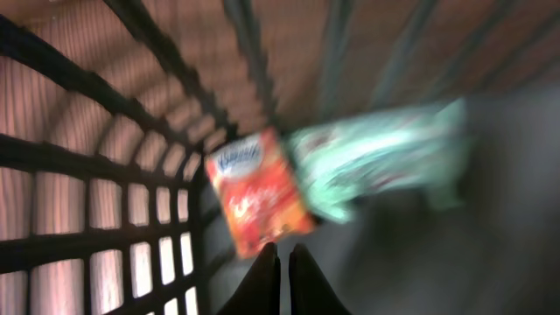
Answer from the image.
Next: overall length of the red-orange packet at (248, 166). A rough figure will do. -> Around 7 cm.
Width across the red-orange packet at (248, 166), please. A rough figure will do. -> Around 5 cm.
Measure how far the red-orange packet at (248, 166) and the mint-green packet at (372, 153) are from each other. A rough figure will do. -> Around 8 cm.
